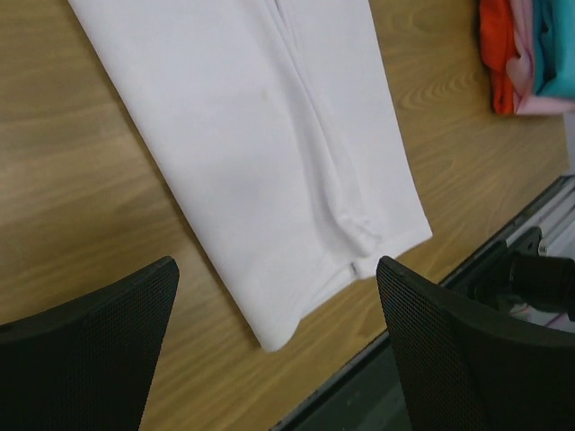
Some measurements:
In this image, the depth of the surface at (409, 252) is roughly 34 centimetres.
The real-world distance between the surface at (340, 267) and the surface at (234, 268) is approximately 9 centimetres.
The surface at (340, 267) is at a depth of 28 centimetres.
Along the camera's viewing axis, the surface at (288, 378) is 26 centimetres out.
The distance between the lens and the surface at (481, 301) is 40 centimetres.
The depth of the surface at (246, 400) is 24 centimetres.
